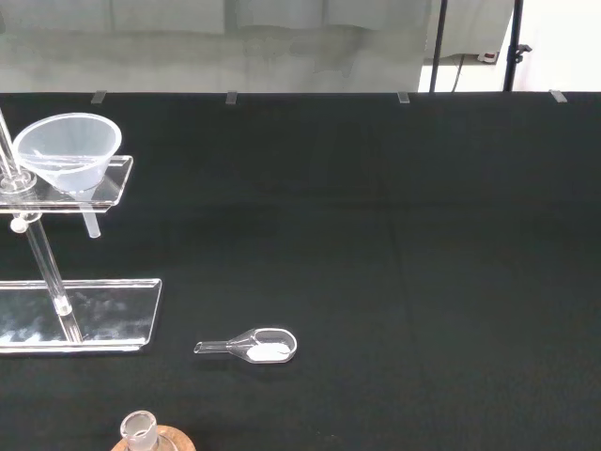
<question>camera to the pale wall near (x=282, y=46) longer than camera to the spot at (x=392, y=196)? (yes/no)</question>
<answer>yes</answer>
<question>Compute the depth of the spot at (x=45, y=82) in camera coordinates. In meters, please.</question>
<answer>approx. 1.17 meters</answer>
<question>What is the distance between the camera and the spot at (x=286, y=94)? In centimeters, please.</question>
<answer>approx. 105 centimeters</answer>
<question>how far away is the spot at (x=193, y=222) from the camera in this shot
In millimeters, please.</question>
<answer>approx. 767 millimeters</answer>
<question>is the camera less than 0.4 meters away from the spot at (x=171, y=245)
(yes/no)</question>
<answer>no</answer>
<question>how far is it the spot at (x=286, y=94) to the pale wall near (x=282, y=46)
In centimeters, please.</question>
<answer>approx. 16 centimeters</answer>
